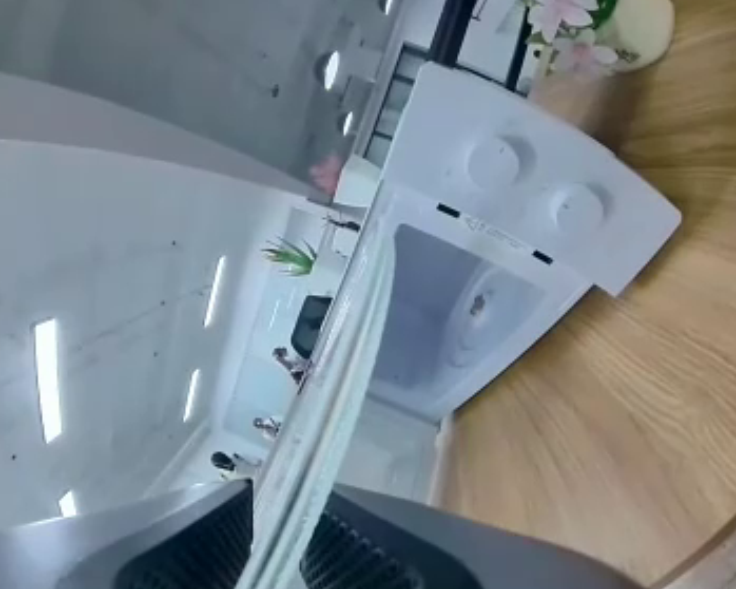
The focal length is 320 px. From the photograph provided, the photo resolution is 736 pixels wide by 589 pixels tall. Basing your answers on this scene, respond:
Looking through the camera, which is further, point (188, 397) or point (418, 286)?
point (188, 397)

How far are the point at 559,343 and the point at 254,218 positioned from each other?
217.51 inches

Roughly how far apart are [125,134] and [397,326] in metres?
1.438

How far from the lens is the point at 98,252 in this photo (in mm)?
2513

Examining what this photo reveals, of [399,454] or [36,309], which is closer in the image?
[399,454]

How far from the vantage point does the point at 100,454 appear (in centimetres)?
319.6

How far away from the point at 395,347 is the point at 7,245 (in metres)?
2.996

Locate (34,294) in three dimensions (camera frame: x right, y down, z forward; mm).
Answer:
(-2898, -83, 1860)

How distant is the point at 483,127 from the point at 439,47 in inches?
32.97

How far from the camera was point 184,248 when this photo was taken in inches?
156.35

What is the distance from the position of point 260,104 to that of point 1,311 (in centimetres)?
373.6

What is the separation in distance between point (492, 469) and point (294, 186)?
442.6 cm

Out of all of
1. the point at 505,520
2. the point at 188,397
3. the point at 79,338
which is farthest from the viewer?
the point at 188,397

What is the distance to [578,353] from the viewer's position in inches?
12.47

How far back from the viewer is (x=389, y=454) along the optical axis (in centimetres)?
45.3

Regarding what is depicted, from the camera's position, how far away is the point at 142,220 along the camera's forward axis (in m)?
3.033

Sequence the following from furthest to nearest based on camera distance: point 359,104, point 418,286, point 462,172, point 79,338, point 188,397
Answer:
1. point 359,104
2. point 188,397
3. point 79,338
4. point 418,286
5. point 462,172

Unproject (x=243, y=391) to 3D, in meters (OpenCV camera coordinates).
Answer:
(-2.209, 1.760, 5.266)

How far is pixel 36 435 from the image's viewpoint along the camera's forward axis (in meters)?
2.069

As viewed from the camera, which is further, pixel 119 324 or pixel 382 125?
pixel 382 125

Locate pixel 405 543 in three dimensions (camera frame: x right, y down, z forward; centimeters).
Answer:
(1.2, 5.9, 6.5)

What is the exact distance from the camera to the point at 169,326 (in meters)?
4.186

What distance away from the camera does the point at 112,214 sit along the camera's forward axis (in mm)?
2569
